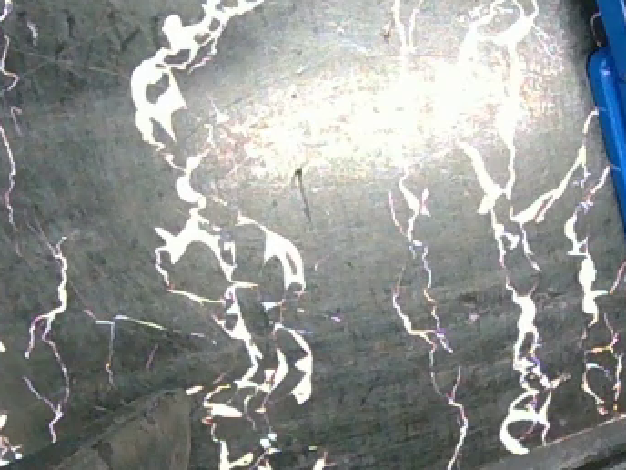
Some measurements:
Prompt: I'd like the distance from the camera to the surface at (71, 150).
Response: 28.0 centimetres

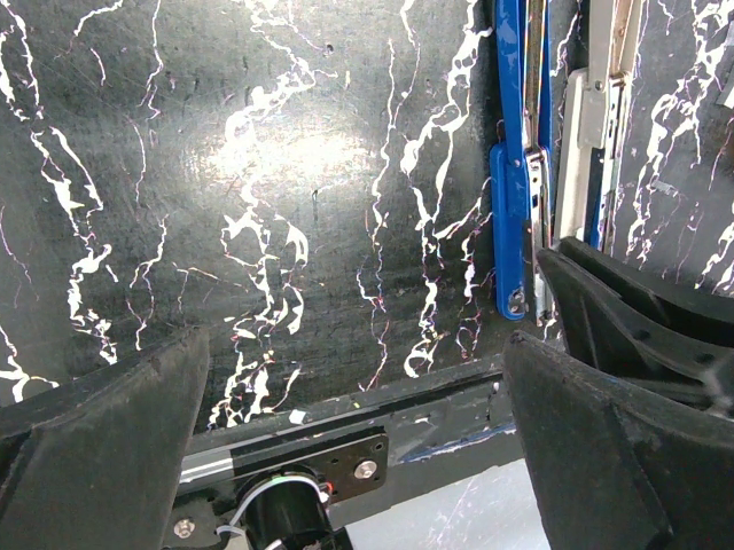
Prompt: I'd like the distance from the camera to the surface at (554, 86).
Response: 33.2 centimetres

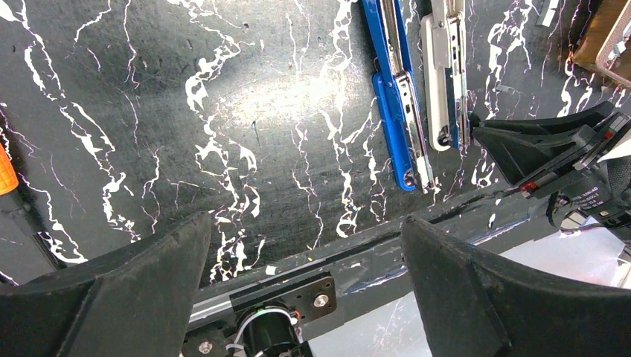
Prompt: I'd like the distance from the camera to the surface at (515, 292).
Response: 6.8 centimetres

